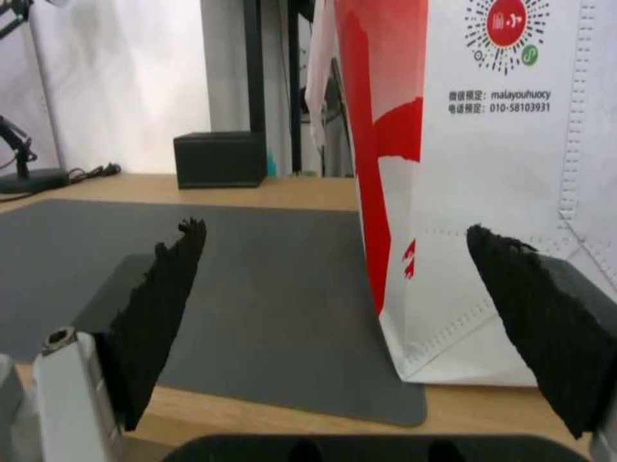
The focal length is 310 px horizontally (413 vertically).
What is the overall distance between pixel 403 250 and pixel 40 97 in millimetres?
1158

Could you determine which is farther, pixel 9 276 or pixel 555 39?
pixel 9 276

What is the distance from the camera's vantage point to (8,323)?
13.05 inches

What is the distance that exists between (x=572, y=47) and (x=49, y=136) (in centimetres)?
123.4

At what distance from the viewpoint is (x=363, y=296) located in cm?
35.2

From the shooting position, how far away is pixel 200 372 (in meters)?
0.27

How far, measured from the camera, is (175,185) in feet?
2.63

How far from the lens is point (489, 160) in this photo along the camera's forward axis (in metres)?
0.20

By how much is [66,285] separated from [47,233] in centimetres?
20.9

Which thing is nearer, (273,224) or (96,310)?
(96,310)

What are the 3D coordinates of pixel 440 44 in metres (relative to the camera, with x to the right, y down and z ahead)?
(0.084, -0.089, 0.199)

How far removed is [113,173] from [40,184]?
18.2cm

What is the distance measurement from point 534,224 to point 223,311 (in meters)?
0.28

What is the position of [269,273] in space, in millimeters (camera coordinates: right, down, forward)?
(-52, 43, 402)

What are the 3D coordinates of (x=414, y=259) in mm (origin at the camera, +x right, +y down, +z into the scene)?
(75, 16, 223)

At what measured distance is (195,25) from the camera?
2.705 ft

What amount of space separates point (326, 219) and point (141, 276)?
479 mm

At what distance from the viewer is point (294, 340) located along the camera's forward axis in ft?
0.97

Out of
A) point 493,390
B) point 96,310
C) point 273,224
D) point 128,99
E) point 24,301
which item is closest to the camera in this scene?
point 96,310

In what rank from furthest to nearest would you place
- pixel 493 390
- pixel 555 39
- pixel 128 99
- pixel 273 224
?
pixel 128 99 > pixel 273 224 > pixel 493 390 > pixel 555 39

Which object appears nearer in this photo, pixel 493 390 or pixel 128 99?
pixel 493 390

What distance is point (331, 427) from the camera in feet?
0.71

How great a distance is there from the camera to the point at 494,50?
0.19 metres
